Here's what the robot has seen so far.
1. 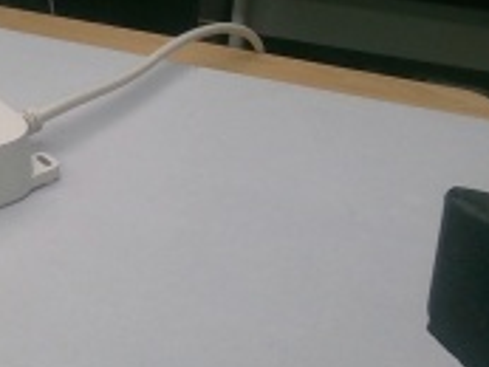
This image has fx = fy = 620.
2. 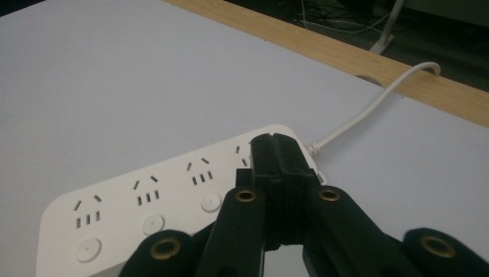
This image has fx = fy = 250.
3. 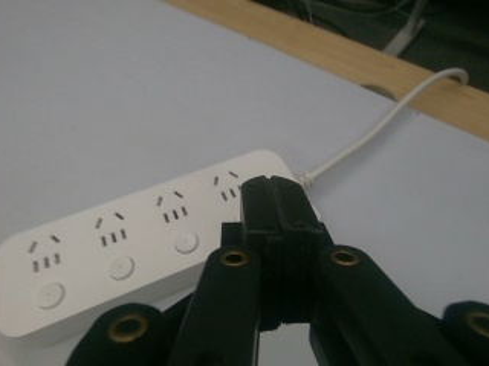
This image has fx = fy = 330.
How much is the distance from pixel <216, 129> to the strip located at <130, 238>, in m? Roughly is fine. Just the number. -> 0.14
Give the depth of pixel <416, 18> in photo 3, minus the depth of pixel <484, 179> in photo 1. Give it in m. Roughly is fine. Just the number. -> 1.21
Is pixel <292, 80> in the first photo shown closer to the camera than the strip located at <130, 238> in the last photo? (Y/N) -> N.
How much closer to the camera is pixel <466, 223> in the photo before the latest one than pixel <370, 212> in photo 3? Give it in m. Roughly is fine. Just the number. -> 0.06
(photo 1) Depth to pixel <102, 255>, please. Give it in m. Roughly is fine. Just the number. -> 0.24
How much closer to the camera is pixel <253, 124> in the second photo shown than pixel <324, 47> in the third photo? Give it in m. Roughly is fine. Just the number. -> 0.14
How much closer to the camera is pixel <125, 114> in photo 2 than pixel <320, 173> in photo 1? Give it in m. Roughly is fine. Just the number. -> 0.04
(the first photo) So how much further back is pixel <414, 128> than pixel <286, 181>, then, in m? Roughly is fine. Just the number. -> 0.07
